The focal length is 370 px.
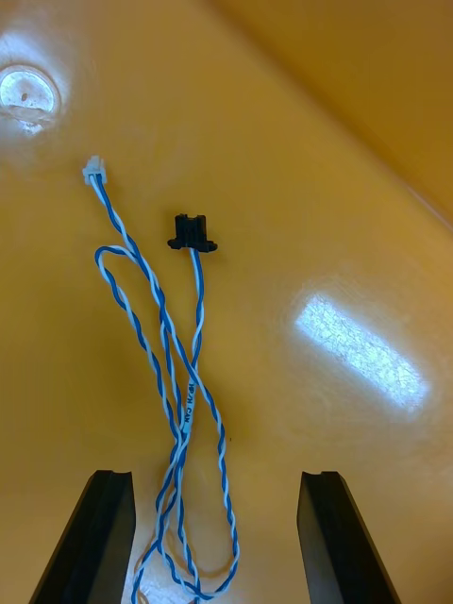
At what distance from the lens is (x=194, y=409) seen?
12.5cm

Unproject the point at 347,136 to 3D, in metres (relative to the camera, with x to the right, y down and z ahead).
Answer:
(0.041, -0.053, 0.118)

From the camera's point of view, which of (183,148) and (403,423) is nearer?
(183,148)

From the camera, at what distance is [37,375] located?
0.384 feet

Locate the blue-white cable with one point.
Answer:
(159, 331)

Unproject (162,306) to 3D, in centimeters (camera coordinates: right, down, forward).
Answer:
(-1.8, 0.1, 11.8)

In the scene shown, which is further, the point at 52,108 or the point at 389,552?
the point at 389,552

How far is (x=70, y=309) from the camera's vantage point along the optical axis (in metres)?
0.115

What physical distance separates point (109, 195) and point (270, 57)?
6.4cm

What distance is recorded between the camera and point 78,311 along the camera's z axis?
0.380 ft

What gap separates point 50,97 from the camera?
0.106 meters

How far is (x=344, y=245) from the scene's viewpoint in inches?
4.85

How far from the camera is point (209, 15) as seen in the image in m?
0.107

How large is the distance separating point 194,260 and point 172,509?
0.285 ft

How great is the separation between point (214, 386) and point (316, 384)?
0.036m

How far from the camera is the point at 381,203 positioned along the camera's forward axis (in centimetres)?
12.3

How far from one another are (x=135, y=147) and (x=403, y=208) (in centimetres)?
8.9
